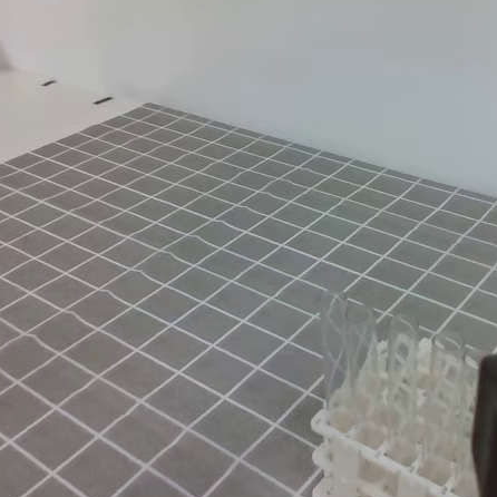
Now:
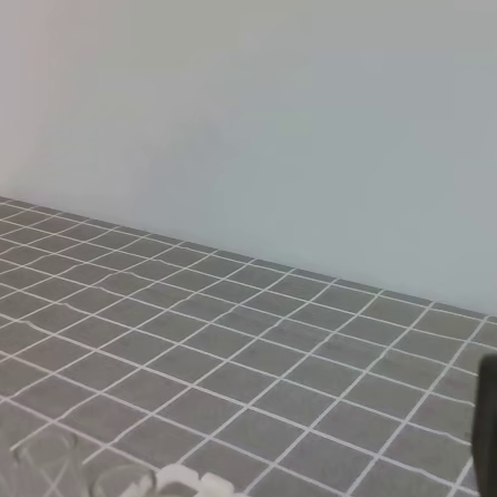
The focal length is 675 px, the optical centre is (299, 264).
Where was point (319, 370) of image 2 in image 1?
[456, 266]
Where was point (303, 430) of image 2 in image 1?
[452, 310]
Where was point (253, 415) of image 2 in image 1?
[413, 298]
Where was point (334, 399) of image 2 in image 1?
[472, 288]
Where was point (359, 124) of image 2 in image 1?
[491, 60]
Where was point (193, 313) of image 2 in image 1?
[347, 217]
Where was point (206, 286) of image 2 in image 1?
[351, 194]
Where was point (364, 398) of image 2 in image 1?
[495, 288]
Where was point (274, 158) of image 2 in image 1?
[411, 85]
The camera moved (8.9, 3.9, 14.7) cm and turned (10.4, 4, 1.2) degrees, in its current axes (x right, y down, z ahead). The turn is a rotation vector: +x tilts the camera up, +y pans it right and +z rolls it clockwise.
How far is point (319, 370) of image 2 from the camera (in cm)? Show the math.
Match in image 1: (456, 266)
Lens distortion: small
Without the rotation = (456, 266) rotated by (-10.4, -4, -1.2) degrees = (410, 386)
Parallax in x = 410 - 319 = 91 px
Pixels from centre = 410 - 299 = 111 px
Depth = (focal length · move right - pixels from centre · move ahead) / parallax = (675 · 8.9 - 111 · 14.7) / 91 = (6007.5 - 1631.7) / 91 = 4375.8 / 91 = 48.1 cm
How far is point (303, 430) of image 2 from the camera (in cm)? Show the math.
Match in image 1: (452, 310)
Lens distortion: small
Without the rotation = (452, 310) rotated by (-10.4, -4, -1.2) degrees = (409, 432)
Parallax in x = 409 - 303 = 106 px
Pixels from centre = 409 - 299 = 110 px
Depth = (focal length · move right - pixels from centre · move ahead) / parallax = (675 · 8.9 - 110 · 14.7) / 106 = (6007.5 - 1617) / 106 = 4390.5 / 106 = 41.4 cm
